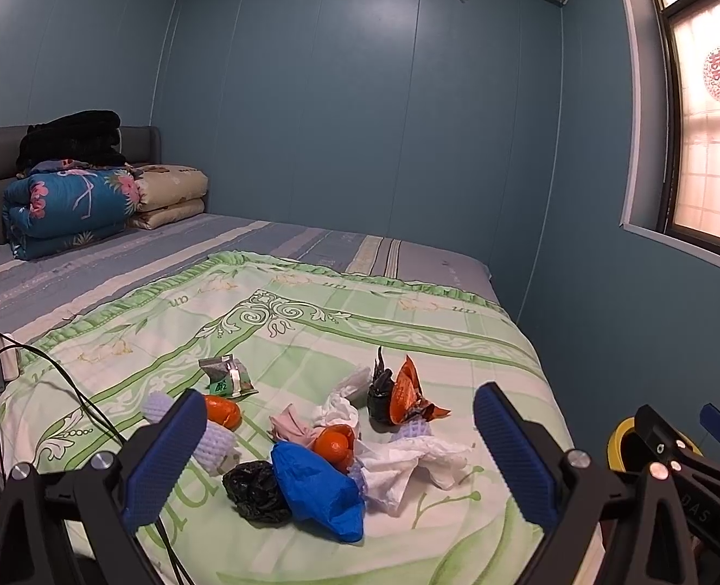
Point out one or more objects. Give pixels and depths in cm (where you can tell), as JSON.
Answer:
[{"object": "green quilt", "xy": [286, 329], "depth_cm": 65.5}, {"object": "black bag", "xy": [256, 492], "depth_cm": 26.0}, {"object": "blue plastic bag", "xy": [318, 492], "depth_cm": 26.2}, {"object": "power strip", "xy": [11, 362]}, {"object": "green packet", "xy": [226, 378], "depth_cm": 44.0}, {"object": "orange wrapper", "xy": [408, 397], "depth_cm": 40.5}]

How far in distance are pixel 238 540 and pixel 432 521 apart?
0.647 feet

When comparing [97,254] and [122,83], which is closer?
[97,254]

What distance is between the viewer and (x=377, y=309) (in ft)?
2.598

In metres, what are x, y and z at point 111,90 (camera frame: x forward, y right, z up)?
(1.445, -1.624, 1.363)

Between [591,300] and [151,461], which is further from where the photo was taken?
[591,300]

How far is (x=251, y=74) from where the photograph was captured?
1.677 meters

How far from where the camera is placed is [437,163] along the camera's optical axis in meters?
1.660

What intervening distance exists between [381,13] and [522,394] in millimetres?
1999

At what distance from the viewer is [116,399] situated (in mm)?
367

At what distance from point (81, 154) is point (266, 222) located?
114.5 centimetres

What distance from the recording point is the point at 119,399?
36.9 cm

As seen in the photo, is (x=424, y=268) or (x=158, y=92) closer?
(x=424, y=268)

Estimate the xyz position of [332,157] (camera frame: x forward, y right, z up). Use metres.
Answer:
(1.771, -0.146, 0.761)

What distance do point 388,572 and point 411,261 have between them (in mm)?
1261

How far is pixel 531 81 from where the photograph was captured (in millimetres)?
1380

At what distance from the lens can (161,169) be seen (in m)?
1.631

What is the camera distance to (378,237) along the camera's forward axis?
181.1 centimetres
